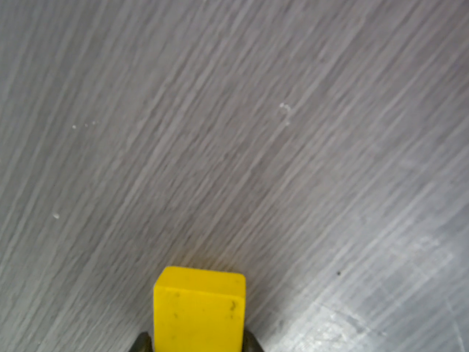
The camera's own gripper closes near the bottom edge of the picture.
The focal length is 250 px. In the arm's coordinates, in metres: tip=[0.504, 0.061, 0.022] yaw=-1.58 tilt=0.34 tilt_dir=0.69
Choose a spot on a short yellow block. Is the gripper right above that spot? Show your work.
Short yellow block: at (199, 298)
Spot straight below the gripper: (203, 343)
Error right in the picture ≈ 0.000 m
Error up in the picture ≈ 0.024 m
Picture right, in the arm's axes = (cos(yaw), sin(yaw)) = (cos(-1.58), sin(-1.58)) = (-0.009, -1.000)
Picture up, in the arm's axes = (-sin(yaw), cos(yaw)) = (1.000, -0.009)
Move = error right × picture right + error up × picture up = 0.000 × (-0.009, -1.000) + 0.024 × (1.000, -0.009) = (0.024, 0.000) m
Goal = tip + move = (0.504, 0.061) + (0.024, 0.000) = (0.528, 0.061) m
Length of the move = √(0.024² + 0.000²) = 0.024 m
Lined up (within 0.02 m)? 0.024 ≥ 0.02, so no
